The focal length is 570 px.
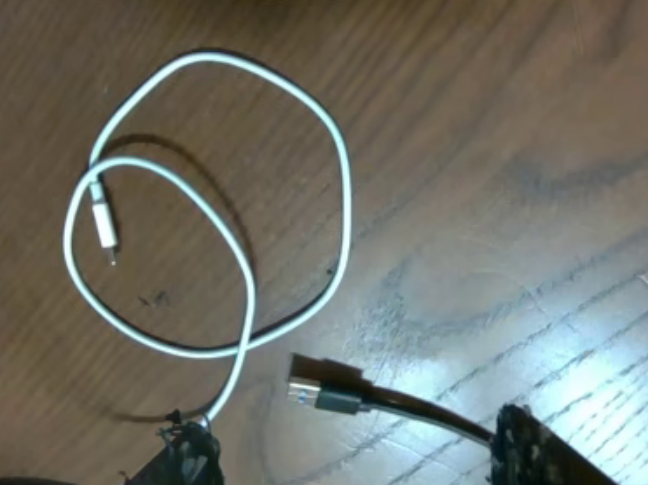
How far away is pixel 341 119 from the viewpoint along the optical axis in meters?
0.20

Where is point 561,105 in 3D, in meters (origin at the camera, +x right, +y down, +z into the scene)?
(0.082, -0.047, 0.194)

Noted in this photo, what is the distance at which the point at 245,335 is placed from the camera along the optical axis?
230 mm

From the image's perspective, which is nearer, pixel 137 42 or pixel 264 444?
pixel 137 42

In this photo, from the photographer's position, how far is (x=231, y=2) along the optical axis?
200 millimetres

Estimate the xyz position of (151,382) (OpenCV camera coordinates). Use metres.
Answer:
(-0.074, 0.060, 0.243)

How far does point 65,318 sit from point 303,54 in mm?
146

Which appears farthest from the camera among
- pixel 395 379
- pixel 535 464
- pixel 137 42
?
pixel 395 379

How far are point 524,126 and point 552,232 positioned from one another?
40 millimetres

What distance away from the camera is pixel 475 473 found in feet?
0.77

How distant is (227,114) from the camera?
21.0 centimetres

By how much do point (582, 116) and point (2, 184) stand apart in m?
0.22

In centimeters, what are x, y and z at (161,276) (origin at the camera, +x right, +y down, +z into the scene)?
(-6.5, 1.4, 23.0)

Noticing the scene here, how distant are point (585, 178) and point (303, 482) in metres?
0.17

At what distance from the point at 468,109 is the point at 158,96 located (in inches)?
4.43

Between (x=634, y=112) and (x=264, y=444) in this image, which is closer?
(x=634, y=112)

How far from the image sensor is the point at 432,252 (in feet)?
0.70

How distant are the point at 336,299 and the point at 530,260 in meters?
0.07

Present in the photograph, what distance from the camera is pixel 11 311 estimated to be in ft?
0.80

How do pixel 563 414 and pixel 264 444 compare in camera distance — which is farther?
pixel 264 444

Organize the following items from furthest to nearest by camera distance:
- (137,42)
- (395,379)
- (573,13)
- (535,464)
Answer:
(395,379), (137,42), (573,13), (535,464)

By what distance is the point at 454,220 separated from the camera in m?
0.21

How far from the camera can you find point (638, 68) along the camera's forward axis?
0.19 metres
